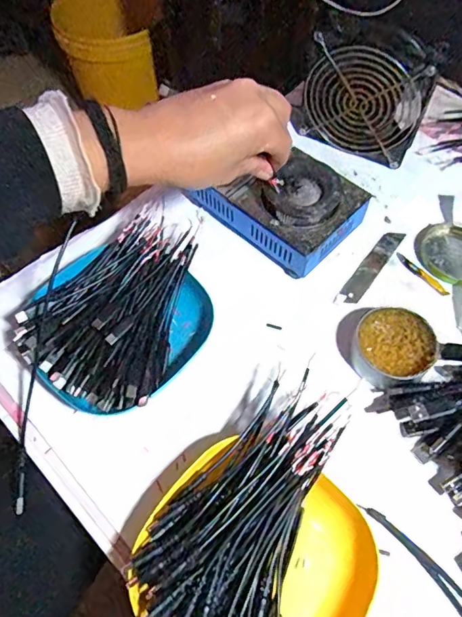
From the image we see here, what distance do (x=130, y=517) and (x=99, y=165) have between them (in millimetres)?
239

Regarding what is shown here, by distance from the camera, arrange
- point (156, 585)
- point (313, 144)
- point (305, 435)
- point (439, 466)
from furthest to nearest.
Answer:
point (313, 144) > point (439, 466) > point (305, 435) > point (156, 585)

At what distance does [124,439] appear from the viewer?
14.54 inches

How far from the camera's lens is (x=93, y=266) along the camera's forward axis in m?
0.401

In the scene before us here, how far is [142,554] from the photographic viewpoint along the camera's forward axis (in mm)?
294

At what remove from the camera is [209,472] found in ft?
1.062

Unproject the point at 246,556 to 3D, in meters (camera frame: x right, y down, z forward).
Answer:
(0.010, 0.156, 0.297)

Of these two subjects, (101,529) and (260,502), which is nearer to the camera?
(260,502)

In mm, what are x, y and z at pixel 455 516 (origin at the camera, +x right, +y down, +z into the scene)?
(160, 148, 337)

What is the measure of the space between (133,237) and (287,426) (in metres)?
0.206

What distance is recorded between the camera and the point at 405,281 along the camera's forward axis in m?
0.436

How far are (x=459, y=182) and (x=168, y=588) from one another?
45.1 centimetres

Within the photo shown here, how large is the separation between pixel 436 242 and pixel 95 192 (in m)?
0.323

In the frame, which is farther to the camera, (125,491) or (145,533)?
(125,491)

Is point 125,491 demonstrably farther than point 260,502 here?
Yes

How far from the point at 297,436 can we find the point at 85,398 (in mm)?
166

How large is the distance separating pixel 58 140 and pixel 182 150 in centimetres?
7.6

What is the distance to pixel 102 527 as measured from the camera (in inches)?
13.27

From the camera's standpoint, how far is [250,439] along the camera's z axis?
13.01 inches

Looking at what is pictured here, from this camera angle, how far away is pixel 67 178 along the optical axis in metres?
0.281

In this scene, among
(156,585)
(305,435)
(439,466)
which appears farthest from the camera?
(439,466)

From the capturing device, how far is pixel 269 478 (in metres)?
0.308

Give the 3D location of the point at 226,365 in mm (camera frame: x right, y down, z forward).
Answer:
(-4, 47, 391)
